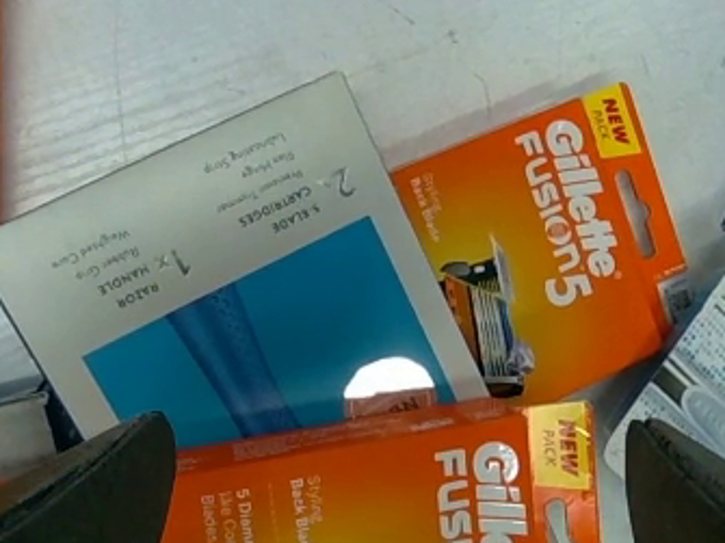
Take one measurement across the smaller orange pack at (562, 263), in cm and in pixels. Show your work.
True span ≈ 9.9 cm
Opposite edges: (507, 123), (608, 376)
Span in pixels = √((608 − 507)² + (376 − 123)²) = 272 px
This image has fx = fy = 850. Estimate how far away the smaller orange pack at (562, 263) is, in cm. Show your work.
Depth = focal length × true span / span in pixels = 850 × 9.9 / 272 = 30.9 cm
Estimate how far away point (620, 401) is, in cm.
34.0
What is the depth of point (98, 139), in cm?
28.2
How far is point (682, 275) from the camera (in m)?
0.328
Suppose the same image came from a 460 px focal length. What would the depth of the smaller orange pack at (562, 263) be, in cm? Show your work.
Depth = focal length × true span / span in pixels = 460 × 9.9 / 272 = 16.7 cm
